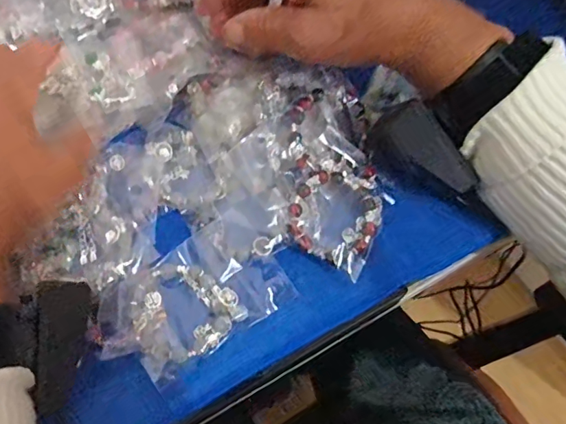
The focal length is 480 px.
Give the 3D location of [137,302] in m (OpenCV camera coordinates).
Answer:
(-0.089, 0.057, 0.279)

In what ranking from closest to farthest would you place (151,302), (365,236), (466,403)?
1. (151,302)
2. (365,236)
3. (466,403)

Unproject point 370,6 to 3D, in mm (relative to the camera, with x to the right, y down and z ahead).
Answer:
(46, -110, 293)

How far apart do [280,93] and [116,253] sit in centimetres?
15.4

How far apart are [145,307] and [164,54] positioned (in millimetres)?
176

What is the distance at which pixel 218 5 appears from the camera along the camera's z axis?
13.18 inches

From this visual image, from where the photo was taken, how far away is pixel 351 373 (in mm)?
529

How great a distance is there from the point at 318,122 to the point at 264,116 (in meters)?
0.04

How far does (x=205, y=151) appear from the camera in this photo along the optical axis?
33.9 centimetres

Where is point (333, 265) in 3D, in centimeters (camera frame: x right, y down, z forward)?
(3.2, 3.7, 31.4)

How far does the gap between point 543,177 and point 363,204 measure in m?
0.10

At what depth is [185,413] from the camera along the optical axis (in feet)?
0.91

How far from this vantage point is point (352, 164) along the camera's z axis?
344mm

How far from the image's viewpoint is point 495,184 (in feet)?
1.05

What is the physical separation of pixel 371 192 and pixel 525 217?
94mm

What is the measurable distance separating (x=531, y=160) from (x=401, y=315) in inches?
13.82

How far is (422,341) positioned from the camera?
59.6cm

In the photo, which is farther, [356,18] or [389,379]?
[389,379]

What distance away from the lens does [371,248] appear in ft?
1.07

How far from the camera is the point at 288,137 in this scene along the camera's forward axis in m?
0.34

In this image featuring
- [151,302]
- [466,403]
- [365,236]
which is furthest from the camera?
[466,403]

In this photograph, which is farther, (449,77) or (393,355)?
(393,355)

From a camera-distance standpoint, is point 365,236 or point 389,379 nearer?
point 365,236
